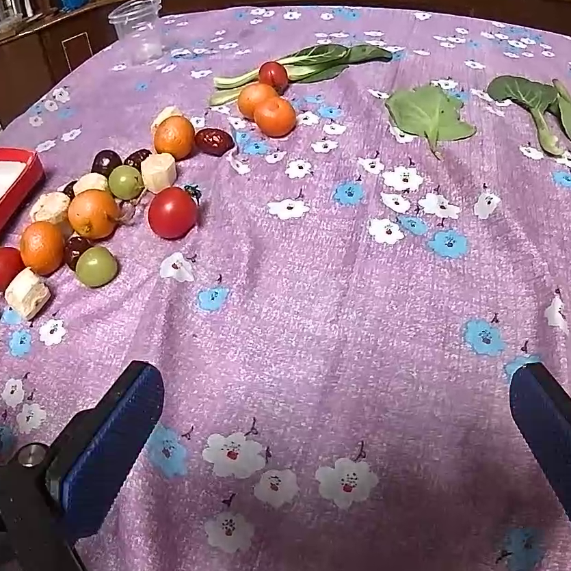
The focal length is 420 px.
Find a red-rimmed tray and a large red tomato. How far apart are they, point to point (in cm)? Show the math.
Red-rimmed tray: pixel (16, 191), depth ~ 27.5 cm
Large red tomato: pixel (171, 213), depth ~ 24.8 cm
Difference in the image plane ~ 16.5 cm
Depth difference = 27.5 - 24.8 = 2.7 cm
Total distance = sqrt(difference in the image plane**2 + depth difference**2) = sqrt(16.5**2 + 2.7**2) = 16.7 cm
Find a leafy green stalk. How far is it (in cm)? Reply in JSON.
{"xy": [317, 63], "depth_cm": 43.1}
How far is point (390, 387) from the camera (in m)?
0.187
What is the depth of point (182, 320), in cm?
21.3
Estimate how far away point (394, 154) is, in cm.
31.0
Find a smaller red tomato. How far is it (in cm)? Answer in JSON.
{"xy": [3, 268], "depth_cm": 21.5}
